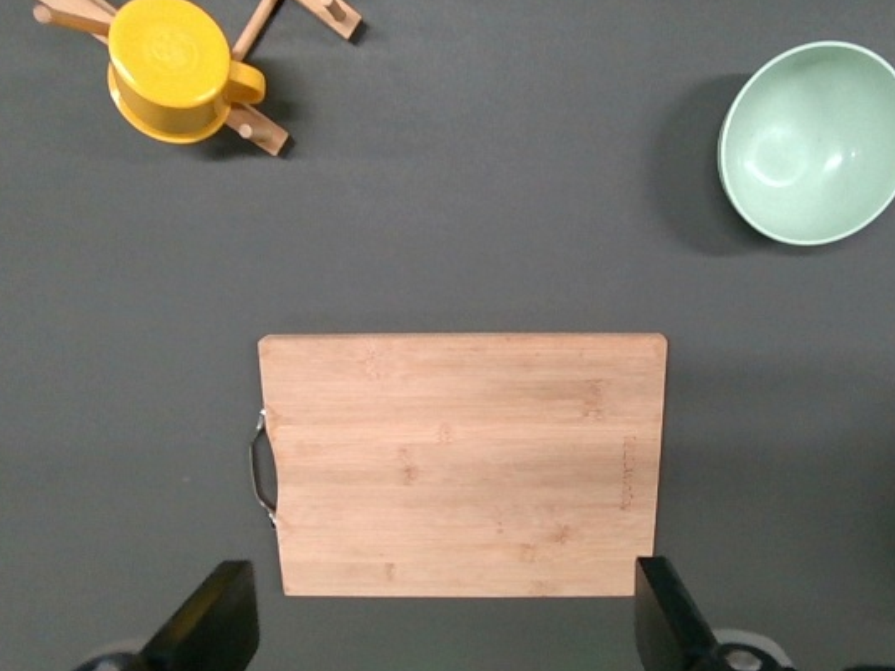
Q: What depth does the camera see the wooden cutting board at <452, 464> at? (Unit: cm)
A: 55 cm
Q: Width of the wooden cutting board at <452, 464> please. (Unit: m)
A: 0.32 m
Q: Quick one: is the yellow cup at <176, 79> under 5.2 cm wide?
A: No
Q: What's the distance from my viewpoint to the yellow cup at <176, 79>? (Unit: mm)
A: 387 mm
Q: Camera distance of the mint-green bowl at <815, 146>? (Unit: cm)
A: 48 cm
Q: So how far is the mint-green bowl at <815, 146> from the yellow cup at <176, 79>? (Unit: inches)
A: 17 in
